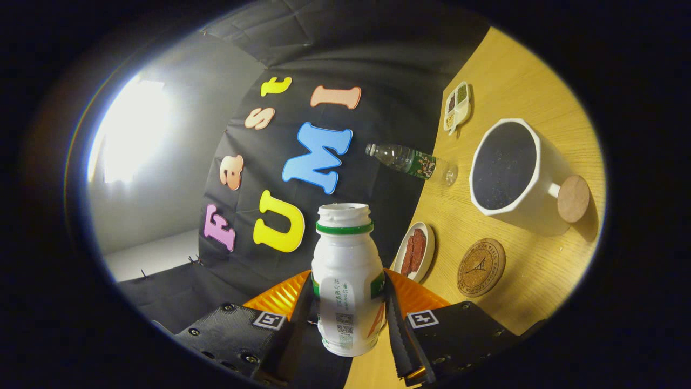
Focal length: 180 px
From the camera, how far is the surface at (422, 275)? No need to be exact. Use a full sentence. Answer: Relative to the camera, the surface at (422, 275) sits at a depth of 0.33m.
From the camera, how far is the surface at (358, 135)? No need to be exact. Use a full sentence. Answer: Relative to the camera, the surface at (358, 135) sits at a depth of 0.76m.
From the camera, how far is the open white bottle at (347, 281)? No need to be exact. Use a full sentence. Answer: Relative to the camera, the open white bottle at (347, 281) sits at a depth of 0.10m.
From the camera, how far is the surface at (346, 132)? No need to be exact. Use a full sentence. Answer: Relative to the camera, the surface at (346, 132) sits at a depth of 0.76m.
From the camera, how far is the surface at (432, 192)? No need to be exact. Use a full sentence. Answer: Relative to the camera, the surface at (432, 192) sits at a depth of 0.51m.
